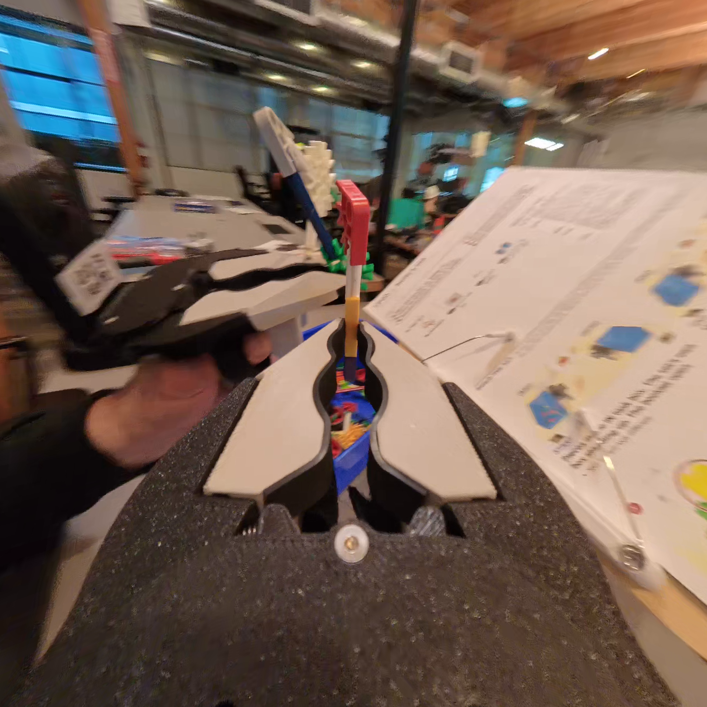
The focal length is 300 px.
<question>In this picture, how far from the camera is point (214, 410)?
(A) 13 cm (B) 5 cm (C) 8 cm (D) 3 cm</question>
<answer>C</answer>
<question>how far apart point (14, 631) and point (271, 484)
(A) 56 cm (B) 21 cm (C) 34 cm</question>
<answer>C</answer>
<question>Estimate the camera's range to point (271, 484).
(A) 10 cm (B) 6 cm (C) 4 cm</question>
<answer>B</answer>
<question>Tell me the distance between point (533, 436) and point (8, 187).
(A) 52 cm (B) 14 cm (C) 22 cm (D) 34 cm</question>
<answer>D</answer>
<question>From where the camera sits, does point (533, 436) lie nearer than point (16, 132)?
(A) No (B) Yes</question>
<answer>B</answer>
<question>Tell me the distance from the camera to point (8, 187).
(A) 12 cm (B) 27 cm</question>
<answer>A</answer>
